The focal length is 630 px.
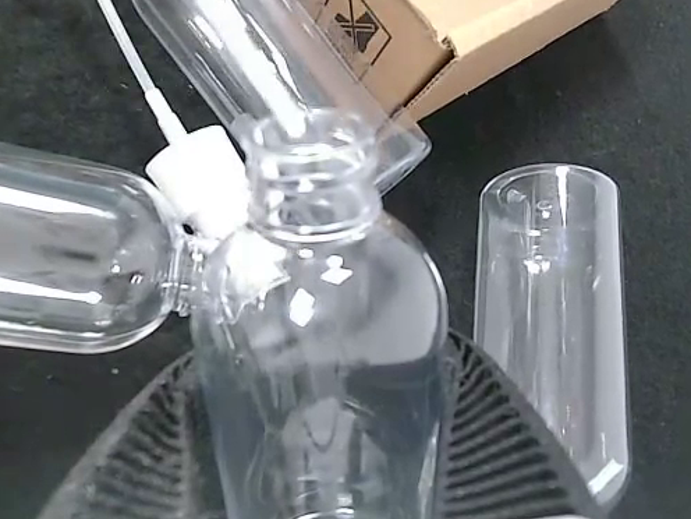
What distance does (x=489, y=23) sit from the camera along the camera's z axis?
0.157 metres

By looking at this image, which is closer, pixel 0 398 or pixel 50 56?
pixel 0 398

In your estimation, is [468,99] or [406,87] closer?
[406,87]

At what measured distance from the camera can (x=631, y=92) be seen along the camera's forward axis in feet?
0.833

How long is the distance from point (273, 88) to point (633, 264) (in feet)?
0.483

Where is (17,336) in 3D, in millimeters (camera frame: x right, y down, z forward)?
(-69, 16, 133)

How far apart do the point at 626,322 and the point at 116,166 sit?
0.558ft

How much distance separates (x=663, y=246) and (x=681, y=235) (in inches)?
0.49

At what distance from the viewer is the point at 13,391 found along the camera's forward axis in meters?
0.140

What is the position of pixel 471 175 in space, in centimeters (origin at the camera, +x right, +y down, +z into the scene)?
(4.2, -2.8, 20.8)

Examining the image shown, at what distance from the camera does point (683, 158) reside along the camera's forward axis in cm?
25.5

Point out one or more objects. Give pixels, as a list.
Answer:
- clear bottle (328, 406)

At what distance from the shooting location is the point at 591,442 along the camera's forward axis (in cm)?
16.1

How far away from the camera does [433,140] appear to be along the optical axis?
206 mm

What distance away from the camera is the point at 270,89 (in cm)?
15.3

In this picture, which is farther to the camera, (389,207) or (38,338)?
(389,207)

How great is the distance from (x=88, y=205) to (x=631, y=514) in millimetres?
178

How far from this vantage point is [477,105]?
21.8 centimetres
